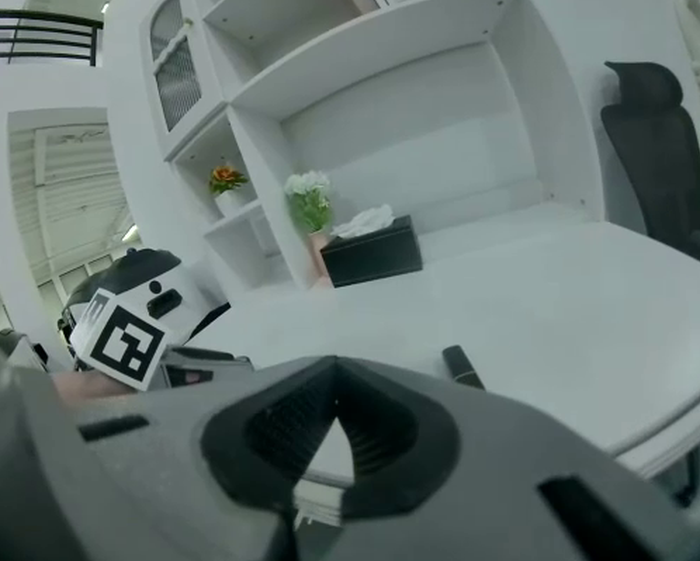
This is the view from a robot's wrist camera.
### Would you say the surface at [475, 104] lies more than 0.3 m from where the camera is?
yes

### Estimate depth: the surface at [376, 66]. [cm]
39.9 cm

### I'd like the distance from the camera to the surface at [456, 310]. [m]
0.269 m

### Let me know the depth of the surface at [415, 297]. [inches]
13.2 in

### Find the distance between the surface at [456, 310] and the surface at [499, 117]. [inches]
22.4 in

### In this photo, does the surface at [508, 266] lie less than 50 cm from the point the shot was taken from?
yes

